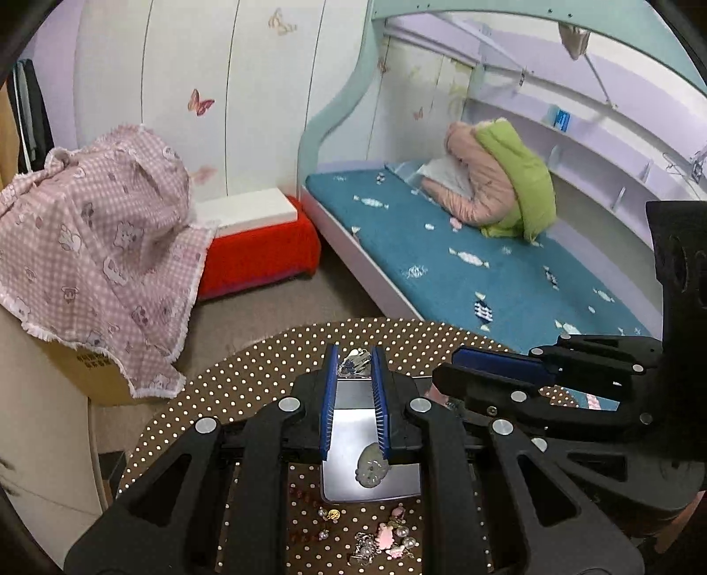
**Question:** Distance from the spot at (494, 400) to the small silvery trinket seen at (354, 361), in cm? A rough figure will do.
**Answer:** Roughly 7 centimeters.

**Question:** For this image, is the camera closer to the greenish pendant seen at (372, 468) or not, when compared with the spot at (450, 368)? Write 1 for yes and 0 for no.
**Answer:** 0

**Question:** Looking at this photo, what's the depth of the small silvery trinket seen at (354, 361), in cm? A rough figure will do.
**Answer:** Roughly 13 centimeters.

**Question:** Now determine: the spot at (164, 436) or the spot at (309, 212), which is farther from the camera?
**Answer:** The spot at (309, 212).

**Question:** Checking: how far is the spot at (333, 201) from my camera right now, in cm? A rough figure will do.
**Answer:** Roughly 117 centimeters.

**Question:** depth of the spot at (253, 138)
(in cm) A rough figure will do.
**Answer:** Roughly 108 centimeters.

**Question:** Order the spot at (494, 400) and the spot at (464, 273) by distance to the camera: which is closest?
**Answer:** The spot at (494, 400).

